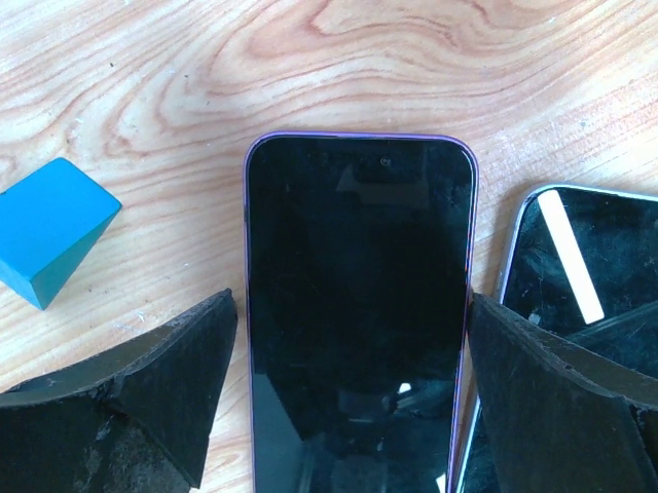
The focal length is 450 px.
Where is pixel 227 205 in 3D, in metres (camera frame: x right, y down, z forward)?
(-0.033, -0.013, 0.149)

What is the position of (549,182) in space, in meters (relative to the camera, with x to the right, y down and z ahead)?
(0.071, -0.021, 0.139)

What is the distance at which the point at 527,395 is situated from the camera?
9.7 cm

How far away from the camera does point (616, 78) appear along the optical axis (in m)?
0.132

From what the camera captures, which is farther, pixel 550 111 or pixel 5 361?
pixel 5 361

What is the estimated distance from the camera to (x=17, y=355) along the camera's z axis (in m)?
0.165

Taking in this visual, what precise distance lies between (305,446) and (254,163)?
0.098 meters

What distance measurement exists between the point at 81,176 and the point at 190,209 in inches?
1.45

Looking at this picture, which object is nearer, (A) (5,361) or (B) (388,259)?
(B) (388,259)

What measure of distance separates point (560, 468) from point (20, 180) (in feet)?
0.575

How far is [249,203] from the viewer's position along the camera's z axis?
0.456 feet

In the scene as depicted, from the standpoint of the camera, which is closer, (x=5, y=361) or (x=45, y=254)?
(x=45, y=254)

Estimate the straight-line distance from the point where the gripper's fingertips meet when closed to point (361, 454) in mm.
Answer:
54

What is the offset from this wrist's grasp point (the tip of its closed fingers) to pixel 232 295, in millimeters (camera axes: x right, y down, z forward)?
(-40, -2, 6)

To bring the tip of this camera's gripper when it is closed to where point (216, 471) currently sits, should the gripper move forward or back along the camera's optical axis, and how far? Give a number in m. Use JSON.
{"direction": "forward", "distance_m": 0.019}

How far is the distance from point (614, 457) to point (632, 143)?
0.110m

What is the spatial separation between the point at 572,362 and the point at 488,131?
7.9cm

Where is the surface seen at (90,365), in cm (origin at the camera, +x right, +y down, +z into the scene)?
(-4.6, 2.3, 8.9)

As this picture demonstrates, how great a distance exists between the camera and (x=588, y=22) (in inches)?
5.12

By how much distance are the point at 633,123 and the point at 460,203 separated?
62 millimetres

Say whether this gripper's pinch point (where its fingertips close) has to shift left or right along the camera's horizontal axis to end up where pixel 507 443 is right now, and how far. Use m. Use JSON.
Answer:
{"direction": "right", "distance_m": 0.037}

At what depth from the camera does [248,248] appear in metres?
0.142

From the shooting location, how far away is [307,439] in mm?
154

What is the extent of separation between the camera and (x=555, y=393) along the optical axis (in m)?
0.083

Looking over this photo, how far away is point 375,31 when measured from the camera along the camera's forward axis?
0.135m
